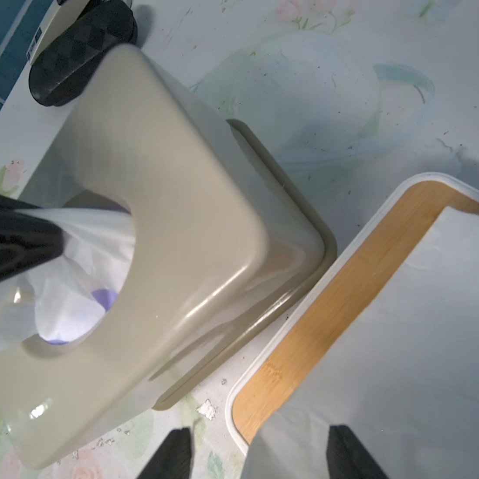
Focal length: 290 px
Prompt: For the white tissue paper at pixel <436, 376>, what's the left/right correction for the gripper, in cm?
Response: Right: 6.4 centimeters

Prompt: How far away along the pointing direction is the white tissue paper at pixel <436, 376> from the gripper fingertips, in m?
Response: ~0.014 meters

